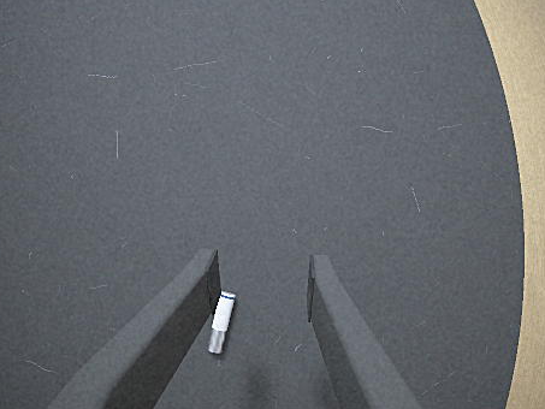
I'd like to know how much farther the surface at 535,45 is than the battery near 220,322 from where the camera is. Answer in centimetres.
126.2 cm
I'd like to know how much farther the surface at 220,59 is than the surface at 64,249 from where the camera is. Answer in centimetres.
4.8 cm
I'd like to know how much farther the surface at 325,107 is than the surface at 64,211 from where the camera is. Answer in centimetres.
4.8 cm
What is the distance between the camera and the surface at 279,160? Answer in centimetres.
22.8 cm
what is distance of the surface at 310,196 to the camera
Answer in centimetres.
22.7 cm
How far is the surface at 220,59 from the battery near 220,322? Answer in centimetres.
21.3 cm
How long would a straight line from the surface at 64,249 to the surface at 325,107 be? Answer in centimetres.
24.6 cm
